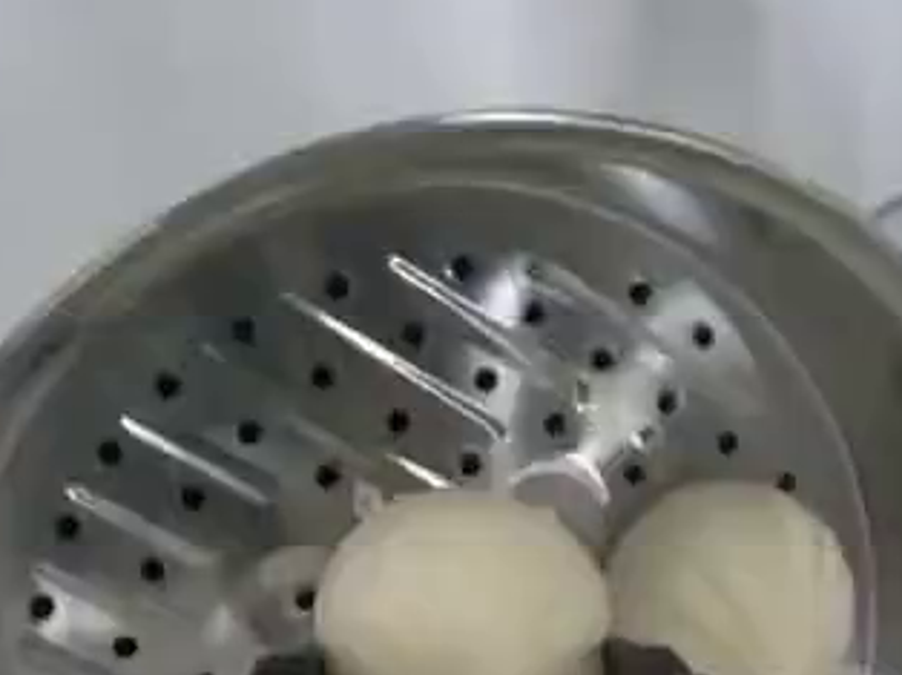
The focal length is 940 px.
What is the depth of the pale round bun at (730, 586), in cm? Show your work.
Actual size: about 6.5 cm
Opposite edges: (641, 518), (837, 667)
Size in pixels = sqrt((837 - 641)^2 + (667 - 518)^2) = 246 px
Depth = focal length * actual size / size in pixels = 940 * 6.5 / 246 = 24.8 cm
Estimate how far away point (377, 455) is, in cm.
26.2
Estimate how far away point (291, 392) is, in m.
0.255
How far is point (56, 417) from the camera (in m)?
0.239
